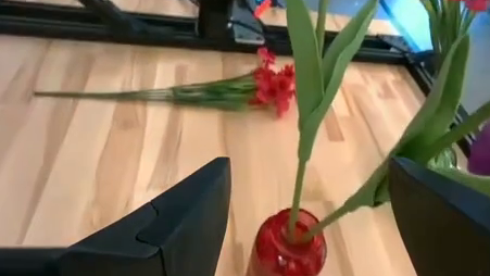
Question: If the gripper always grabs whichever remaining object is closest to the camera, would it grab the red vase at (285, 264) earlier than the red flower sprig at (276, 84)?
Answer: yes

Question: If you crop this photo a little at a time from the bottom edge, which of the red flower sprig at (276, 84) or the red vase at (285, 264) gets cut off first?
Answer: the red vase

